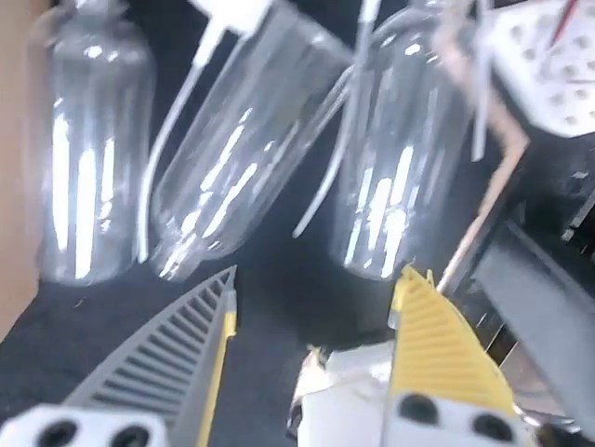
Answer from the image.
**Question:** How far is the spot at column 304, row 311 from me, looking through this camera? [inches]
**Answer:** 9.0 inches

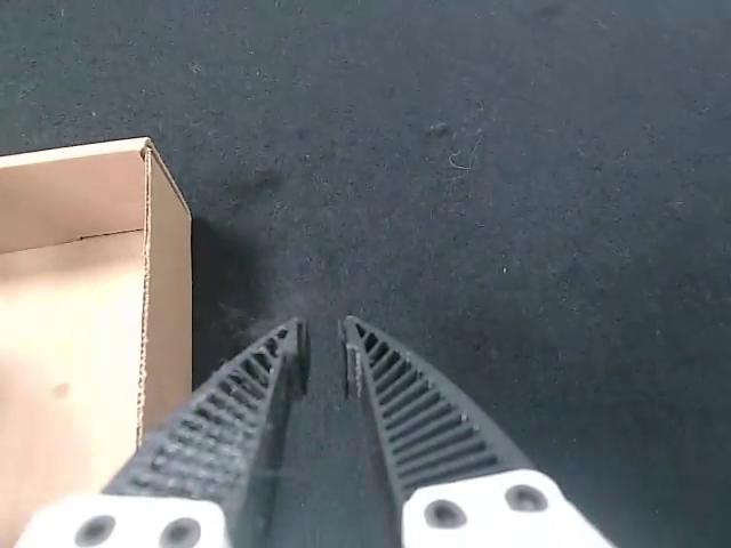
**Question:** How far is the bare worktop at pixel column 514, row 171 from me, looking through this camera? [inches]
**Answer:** 9.5 inches

